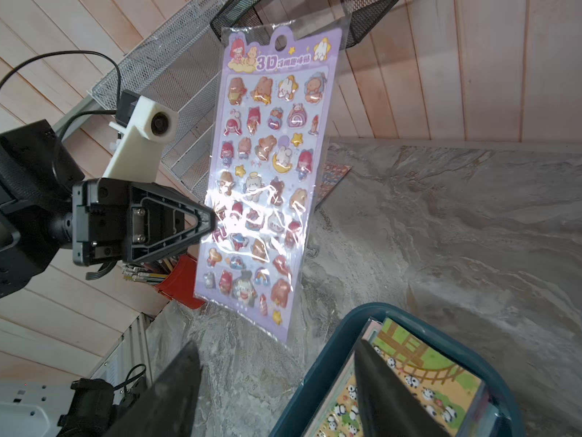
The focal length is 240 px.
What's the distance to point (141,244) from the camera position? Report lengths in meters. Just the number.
0.194

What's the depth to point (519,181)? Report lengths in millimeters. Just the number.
362

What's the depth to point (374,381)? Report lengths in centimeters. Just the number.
7.9

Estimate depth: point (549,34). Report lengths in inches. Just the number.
12.8

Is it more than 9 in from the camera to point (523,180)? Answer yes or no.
Yes

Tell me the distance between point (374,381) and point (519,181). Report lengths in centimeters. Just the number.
42.1

